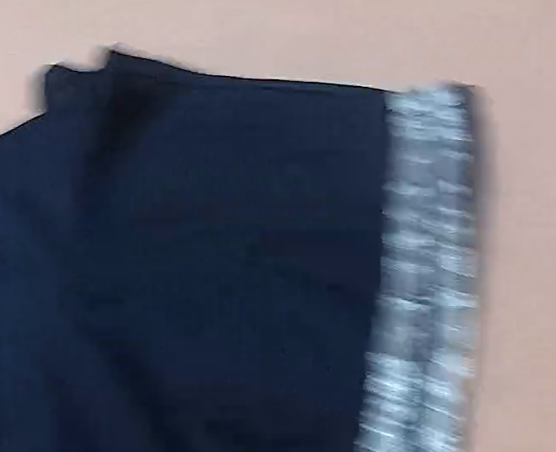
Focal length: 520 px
<question>what is distance of the point at column 273, row 267 to the camera
Use a full sentence.</question>
<answer>Looking through the camera, the point at column 273, row 267 is about 20.0 cm away.</answer>
<question>What's the camera depth reading for the point at column 18, row 14? Use a full sentence.</question>
<answer>The point at column 18, row 14 has a depth from the camera of 43.8 cm.</answer>
<question>What's the camera's distance to the point at column 288, row 216? Use a full sentence.</question>
<answer>The point at column 288, row 216 is at a depth of 21.3 cm.</answer>
<question>Report the depth value at the point at column 182, row 266. Use a full sentence.</question>
<answer>The point at column 182, row 266 appears at a camera distance of 20.5 cm.</answer>
<question>Which is farther out, the point at column 273, row 2 or the point at column 62, row 245? Use a full sentence.</question>
<answer>Comparing the point at column 62, row 245 and the point at column 273, row 2, the more distant object is the point at column 273, row 2.</answer>
